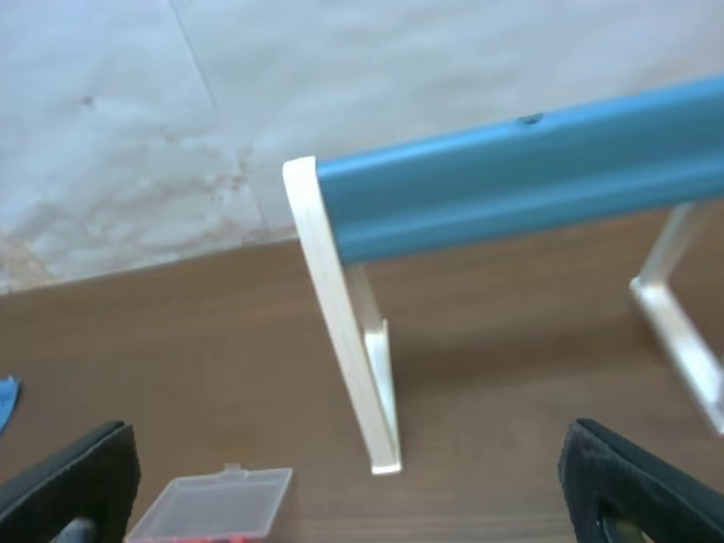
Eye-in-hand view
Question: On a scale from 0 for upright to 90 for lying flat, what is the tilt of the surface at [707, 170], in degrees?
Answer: 19 deg.

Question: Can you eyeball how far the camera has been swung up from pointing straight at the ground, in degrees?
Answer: 46 deg.

